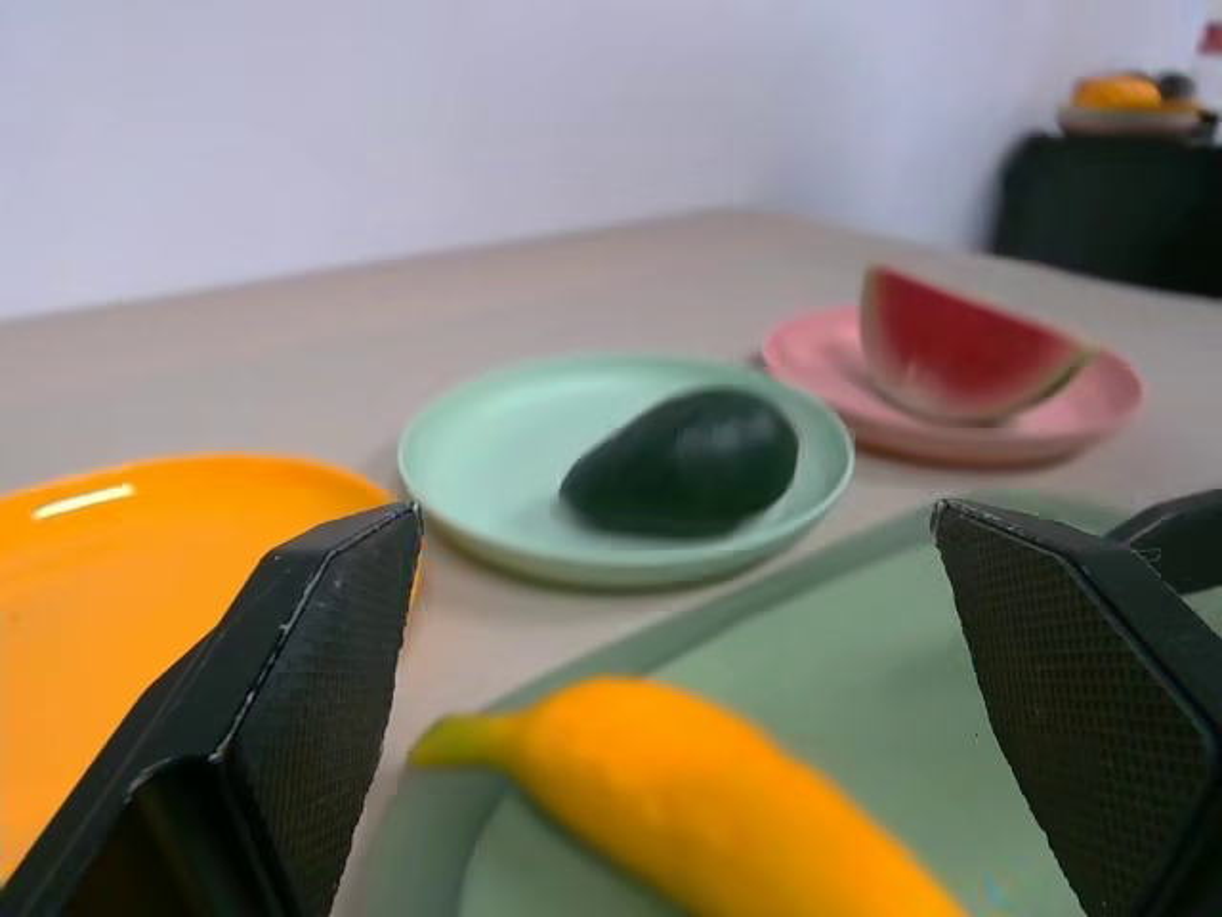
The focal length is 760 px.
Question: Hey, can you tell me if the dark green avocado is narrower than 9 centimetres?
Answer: Yep.

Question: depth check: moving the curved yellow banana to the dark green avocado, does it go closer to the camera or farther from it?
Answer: farther

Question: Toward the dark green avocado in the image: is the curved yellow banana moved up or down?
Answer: up

